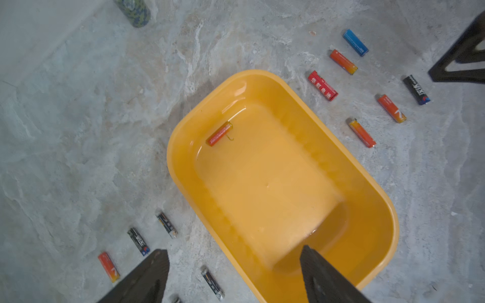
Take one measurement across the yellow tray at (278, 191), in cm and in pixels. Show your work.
True span ~ 16.4 cm
Edge pixels: (221, 248), (340, 143)
Apparent span = sqrt((340 - 221)**2 + (248 - 143)**2) = 159 px
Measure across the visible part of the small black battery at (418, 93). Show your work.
True span ~ 4.2 cm
Edge pixels: (406, 77), (425, 103)
Apparent span = sqrt((425 - 406)**2 + (103 - 77)**2) = 32 px
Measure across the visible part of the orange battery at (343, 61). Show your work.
True span ~ 4.1 cm
Edge pixels: (332, 52), (355, 71)
Apparent span = sqrt((355 - 332)**2 + (71 - 52)**2) = 30 px
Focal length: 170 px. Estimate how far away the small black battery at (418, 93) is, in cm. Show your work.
Distance from the camera = focal length * true span / apparent span = 170 * 4.2 / 32 = 22.3 cm
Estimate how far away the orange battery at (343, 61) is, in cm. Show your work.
Distance from the camera = focal length * true span / apparent span = 170 * 4.1 / 30 = 23.2 cm
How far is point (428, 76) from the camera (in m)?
0.243
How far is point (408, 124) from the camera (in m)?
0.238
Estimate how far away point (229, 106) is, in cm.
24.5
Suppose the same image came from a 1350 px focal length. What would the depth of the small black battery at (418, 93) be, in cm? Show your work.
Distance from the camera = focal length * true span / apparent span = 1350 * 4.2 / 32 = 177.2 cm
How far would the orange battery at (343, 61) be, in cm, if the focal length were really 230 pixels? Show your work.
Distance from the camera = focal length * true span / apparent span = 230 * 4.1 / 30 = 31.4 cm
